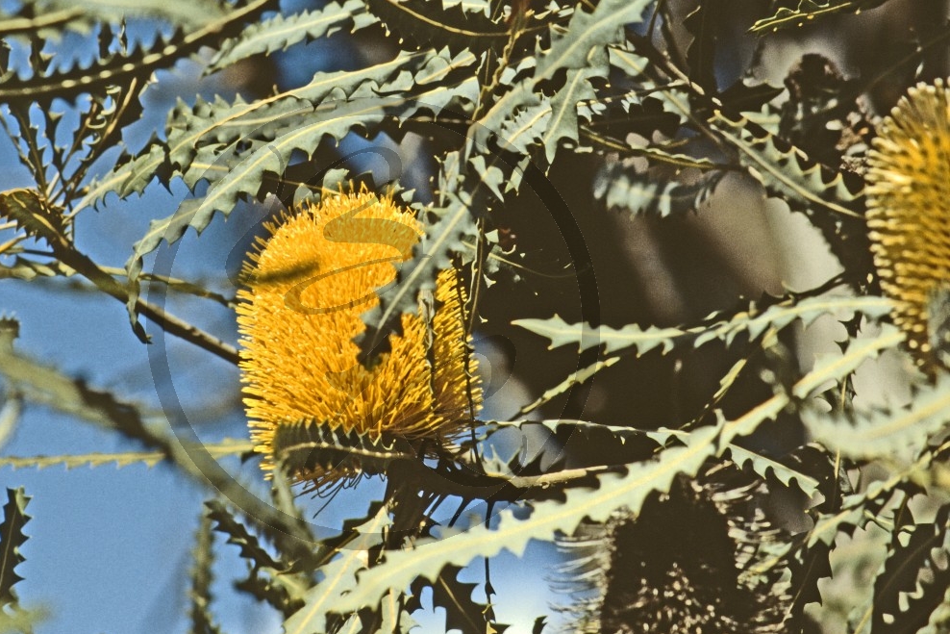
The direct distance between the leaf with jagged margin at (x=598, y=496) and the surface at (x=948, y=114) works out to 17 centimetres.
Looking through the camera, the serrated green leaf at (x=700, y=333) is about 45 centimetres away.
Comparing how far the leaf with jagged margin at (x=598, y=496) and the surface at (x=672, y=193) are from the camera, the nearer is the leaf with jagged margin at (x=598, y=496).
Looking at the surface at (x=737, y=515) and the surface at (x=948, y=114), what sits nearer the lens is the surface at (x=948, y=114).
